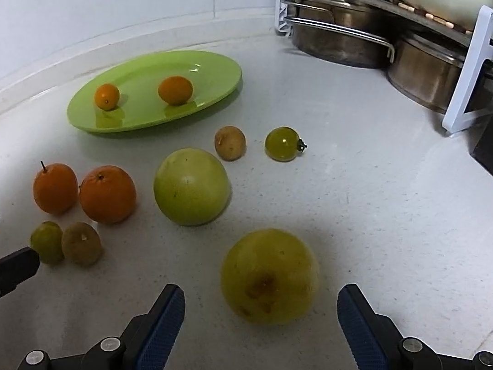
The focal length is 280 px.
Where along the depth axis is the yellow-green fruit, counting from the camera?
11 centimetres
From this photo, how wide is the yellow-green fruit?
4 centimetres
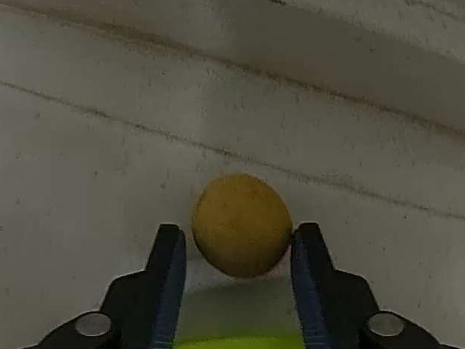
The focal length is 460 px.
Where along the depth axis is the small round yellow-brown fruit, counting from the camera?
11 centimetres
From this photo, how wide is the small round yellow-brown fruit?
3 centimetres
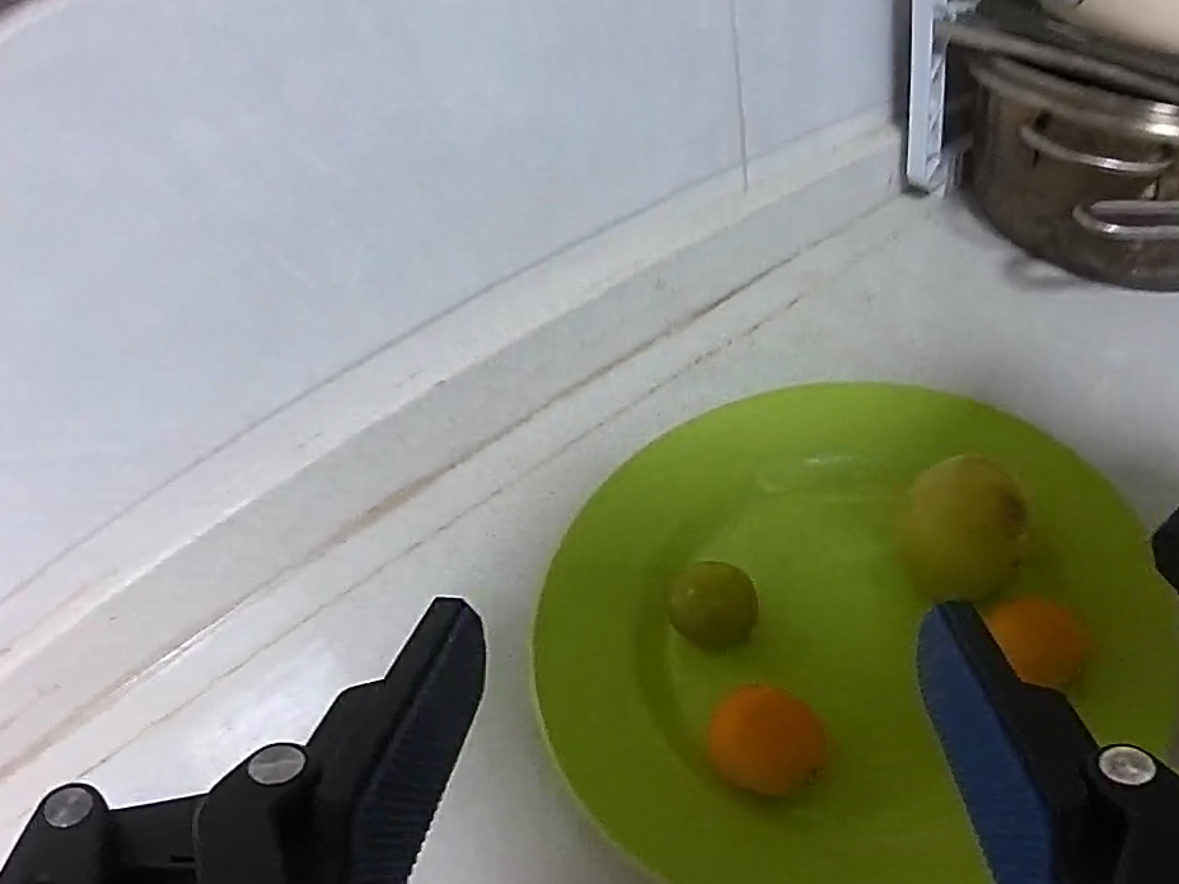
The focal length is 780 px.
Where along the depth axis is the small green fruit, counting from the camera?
25 centimetres
